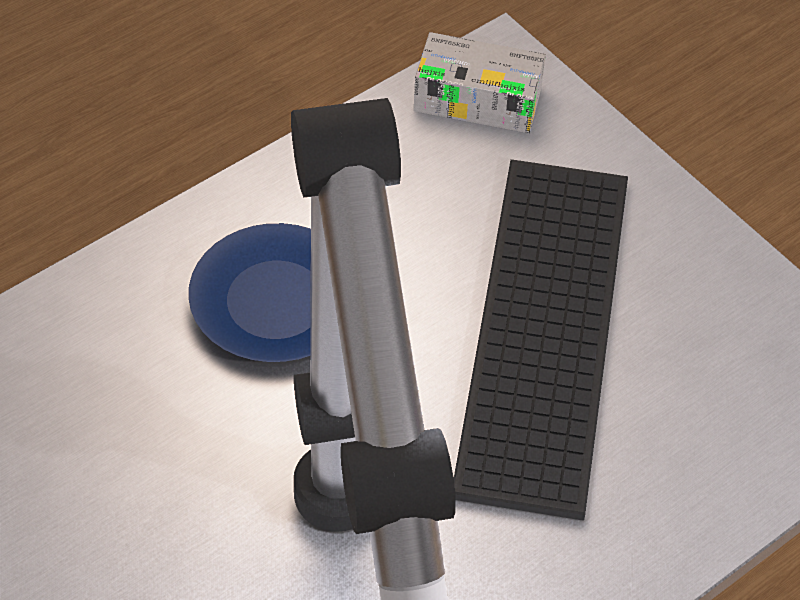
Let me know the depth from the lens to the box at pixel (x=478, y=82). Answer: 2.06 metres.
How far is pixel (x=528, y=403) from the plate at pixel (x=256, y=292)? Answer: 0.31 metres.
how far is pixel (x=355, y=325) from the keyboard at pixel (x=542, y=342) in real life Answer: 0.62 metres.
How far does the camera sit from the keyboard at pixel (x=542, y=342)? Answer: 1.90 metres.
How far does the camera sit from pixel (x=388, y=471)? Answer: 1.28 metres.
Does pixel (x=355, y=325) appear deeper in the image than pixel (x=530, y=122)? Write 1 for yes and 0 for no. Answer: 0
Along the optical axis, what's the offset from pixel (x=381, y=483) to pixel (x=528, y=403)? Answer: 0.58 metres.
